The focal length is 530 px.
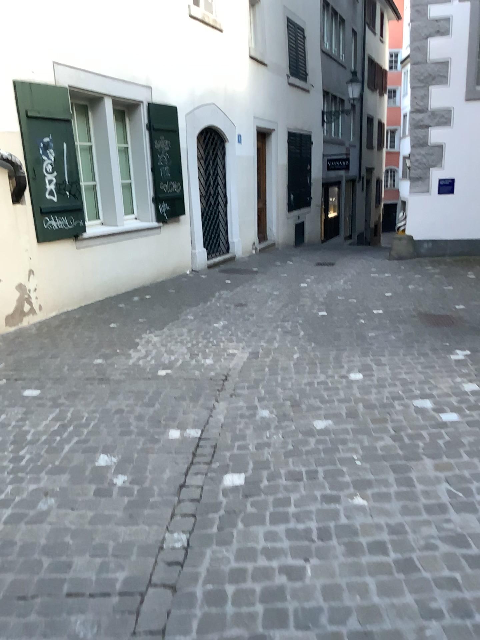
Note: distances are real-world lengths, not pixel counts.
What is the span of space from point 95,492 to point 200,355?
7.03 feet

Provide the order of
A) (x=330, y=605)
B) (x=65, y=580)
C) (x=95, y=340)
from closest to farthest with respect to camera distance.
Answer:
(x=330, y=605) → (x=65, y=580) → (x=95, y=340)

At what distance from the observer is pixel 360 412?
3.19 metres

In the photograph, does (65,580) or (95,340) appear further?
(95,340)

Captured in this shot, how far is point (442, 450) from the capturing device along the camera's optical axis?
2.66 meters

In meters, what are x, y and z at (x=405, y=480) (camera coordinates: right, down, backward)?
(0.76, 0.76, -2.42)

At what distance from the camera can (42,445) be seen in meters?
3.00

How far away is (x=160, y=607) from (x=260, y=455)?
110cm

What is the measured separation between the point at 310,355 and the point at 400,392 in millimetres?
1060

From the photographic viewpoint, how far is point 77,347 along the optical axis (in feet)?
15.7

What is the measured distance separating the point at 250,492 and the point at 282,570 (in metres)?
0.56

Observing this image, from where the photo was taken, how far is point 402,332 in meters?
4.78

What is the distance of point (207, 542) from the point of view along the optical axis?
2131 millimetres

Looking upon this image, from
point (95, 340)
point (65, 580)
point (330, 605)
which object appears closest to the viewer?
point (330, 605)

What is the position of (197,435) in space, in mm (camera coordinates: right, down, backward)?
(-242, 714, -3105)

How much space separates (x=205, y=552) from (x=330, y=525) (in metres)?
0.52

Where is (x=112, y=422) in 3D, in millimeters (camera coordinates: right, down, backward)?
(-782, 678, -3285)

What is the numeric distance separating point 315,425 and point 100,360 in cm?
213

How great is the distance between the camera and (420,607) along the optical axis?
1.69m

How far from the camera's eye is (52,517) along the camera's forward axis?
2.33m

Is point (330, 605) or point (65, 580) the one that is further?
point (65, 580)

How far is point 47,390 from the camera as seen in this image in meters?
3.82
